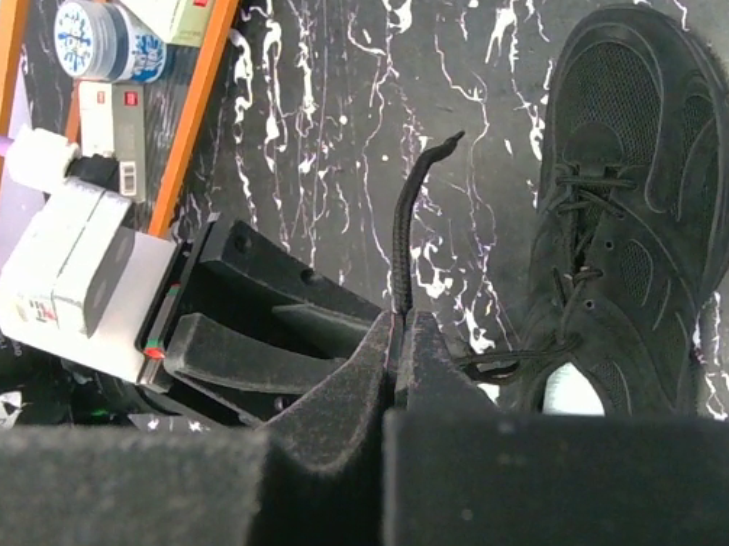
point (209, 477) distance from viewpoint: 34 mm
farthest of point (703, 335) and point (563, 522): point (703, 335)
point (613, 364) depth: 284 mm
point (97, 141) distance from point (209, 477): 643 mm
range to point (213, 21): 525 mm
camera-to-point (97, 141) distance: 616 mm
